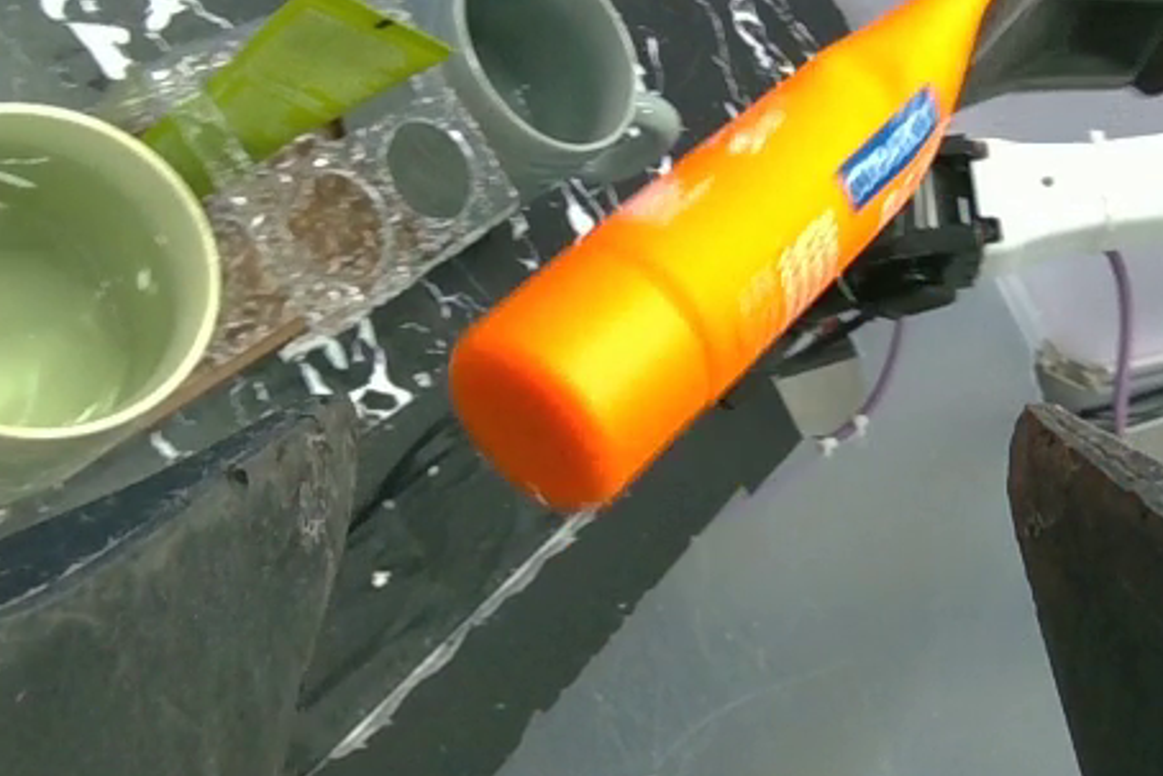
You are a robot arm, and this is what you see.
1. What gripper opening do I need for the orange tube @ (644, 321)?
2.7 centimetres.
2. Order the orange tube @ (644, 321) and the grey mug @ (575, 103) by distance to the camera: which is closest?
The orange tube.
